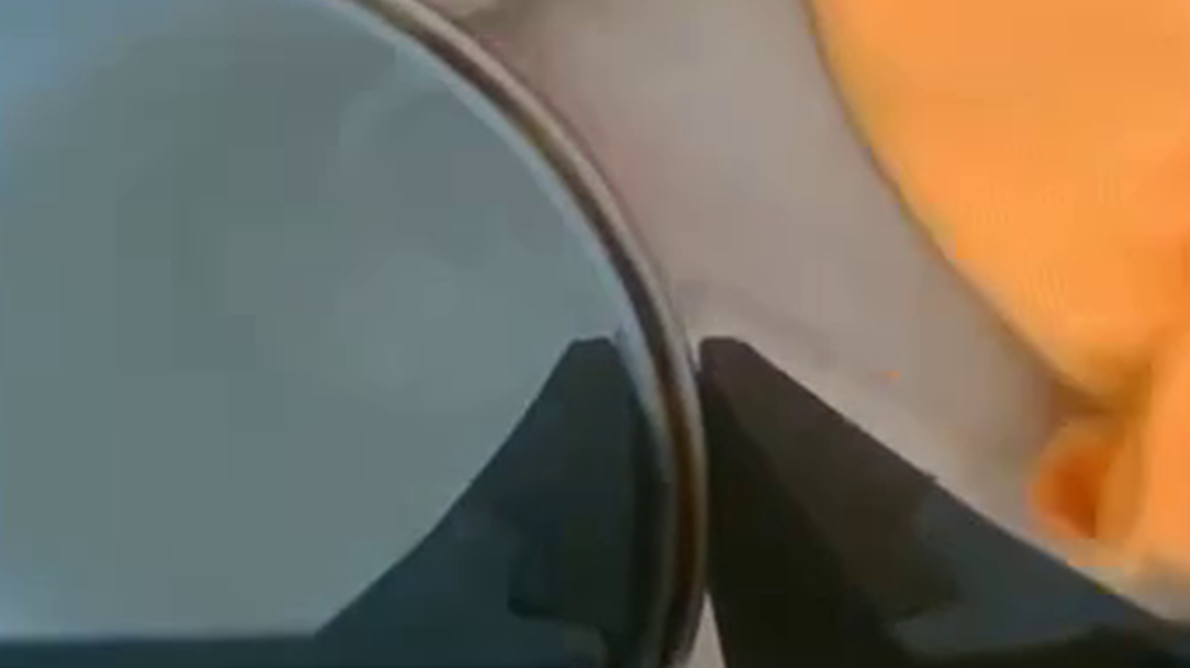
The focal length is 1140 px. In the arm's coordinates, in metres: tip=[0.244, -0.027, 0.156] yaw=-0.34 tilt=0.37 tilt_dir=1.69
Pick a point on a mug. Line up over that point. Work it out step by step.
Mug: at (110, 302)
Where the gripper would land: (724, 271)
Offset right in the picture ≈ -0.050 m
Offset up in the picture ≈ 0.010 m (as if seen from straight overhead; perspective puts the point's pixel below the landing spot)
Picture right, in the arm's axes = (cos(yaw), sin(yaw)) = (cos(-0.34), sin(-0.34)) = (0.943, -0.333)
Picture up, in the arm's axes = (-sin(yaw), cos(yaw)) = (0.333, 0.943)
Move = offset right × picture right + offset up × picture up = -0.050 × (0.943, -0.333) + 0.010 × (0.333, 0.943) = (-0.044, 0.026) m
Goal = tip + move = (0.244, -0.027) + (-0.044, 0.026) = (0.200, -0.001) m
Distance to move = √((-0.044)² + 0.026²) = 0.051 m
Lined up to begin with (within 0.02 m)? 0.051 ≥ 0.02, so no
